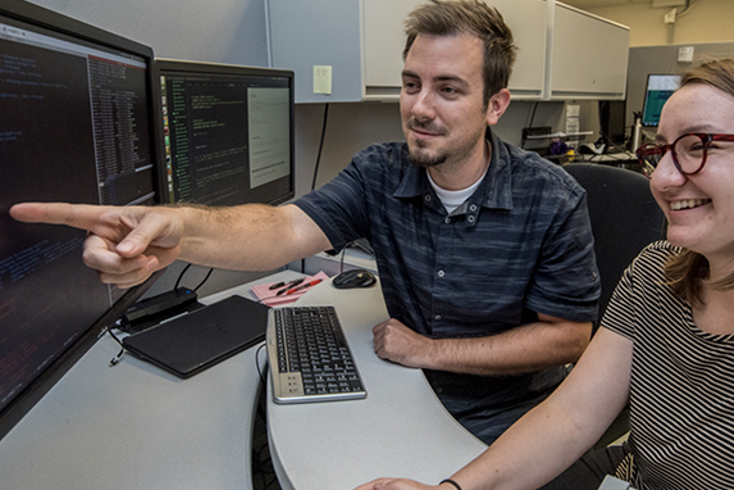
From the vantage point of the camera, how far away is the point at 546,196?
3.54 ft

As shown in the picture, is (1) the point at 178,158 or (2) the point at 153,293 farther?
(2) the point at 153,293

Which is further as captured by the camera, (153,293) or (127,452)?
(153,293)

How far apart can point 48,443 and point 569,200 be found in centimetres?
100

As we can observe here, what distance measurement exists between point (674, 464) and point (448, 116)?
75cm

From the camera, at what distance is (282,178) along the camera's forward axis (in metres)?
1.44

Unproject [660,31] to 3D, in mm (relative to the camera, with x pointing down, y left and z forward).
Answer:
(-3039, -4186, 7329)

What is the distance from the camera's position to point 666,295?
2.42 ft

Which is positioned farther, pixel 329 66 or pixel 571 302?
pixel 329 66

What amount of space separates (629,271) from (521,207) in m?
0.30

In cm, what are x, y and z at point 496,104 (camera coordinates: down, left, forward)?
(-32, -30, 121)

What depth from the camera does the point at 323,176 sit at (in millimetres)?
1749

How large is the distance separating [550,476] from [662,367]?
0.22m

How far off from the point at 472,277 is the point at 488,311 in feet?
0.26

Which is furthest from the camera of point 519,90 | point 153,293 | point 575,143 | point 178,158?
point 575,143

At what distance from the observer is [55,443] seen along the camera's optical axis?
766 mm

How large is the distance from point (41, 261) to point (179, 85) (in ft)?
1.73

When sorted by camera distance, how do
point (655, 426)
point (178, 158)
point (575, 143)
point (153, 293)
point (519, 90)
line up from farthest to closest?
point (575, 143)
point (519, 90)
point (153, 293)
point (178, 158)
point (655, 426)

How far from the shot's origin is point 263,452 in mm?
1488

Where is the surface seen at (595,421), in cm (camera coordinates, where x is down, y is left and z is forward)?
(26, -33, 75)

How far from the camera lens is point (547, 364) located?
3.47ft

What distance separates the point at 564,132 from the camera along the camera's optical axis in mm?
3062

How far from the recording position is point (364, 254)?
1530mm
